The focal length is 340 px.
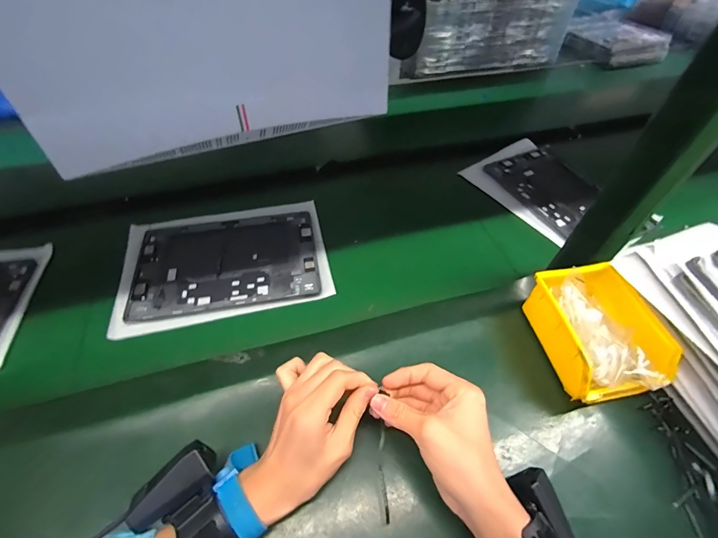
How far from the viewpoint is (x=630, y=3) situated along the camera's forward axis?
1112 millimetres

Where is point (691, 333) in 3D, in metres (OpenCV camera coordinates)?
(0.344, 0.066, 0.356)

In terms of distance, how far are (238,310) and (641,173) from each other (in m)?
0.475

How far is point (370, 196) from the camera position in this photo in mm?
733

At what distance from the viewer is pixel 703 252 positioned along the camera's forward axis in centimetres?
37.3

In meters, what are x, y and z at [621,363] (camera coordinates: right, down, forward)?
(0.270, 0.097, 0.355)

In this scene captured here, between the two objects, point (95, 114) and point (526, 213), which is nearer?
point (95, 114)

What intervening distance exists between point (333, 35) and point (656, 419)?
64.7 centimetres

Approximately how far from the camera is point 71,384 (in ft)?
1.296

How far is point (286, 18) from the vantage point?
472 millimetres

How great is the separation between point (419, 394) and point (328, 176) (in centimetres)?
45.6

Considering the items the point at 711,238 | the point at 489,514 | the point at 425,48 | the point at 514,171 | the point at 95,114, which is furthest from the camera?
the point at 425,48

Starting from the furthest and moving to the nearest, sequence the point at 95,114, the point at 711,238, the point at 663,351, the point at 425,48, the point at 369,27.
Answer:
the point at 425,48
the point at 369,27
the point at 95,114
the point at 711,238
the point at 663,351

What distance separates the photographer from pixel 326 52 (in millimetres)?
533

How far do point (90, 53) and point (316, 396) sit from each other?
488 millimetres

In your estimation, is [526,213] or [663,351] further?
[526,213]

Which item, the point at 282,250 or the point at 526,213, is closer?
the point at 282,250

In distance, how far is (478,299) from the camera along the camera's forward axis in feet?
1.526

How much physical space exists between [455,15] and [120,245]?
87.0cm

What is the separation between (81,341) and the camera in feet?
1.403

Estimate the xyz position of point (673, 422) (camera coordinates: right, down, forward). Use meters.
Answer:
(0.344, 0.168, 0.377)

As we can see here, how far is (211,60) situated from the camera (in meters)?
0.484

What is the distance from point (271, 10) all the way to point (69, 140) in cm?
32.4
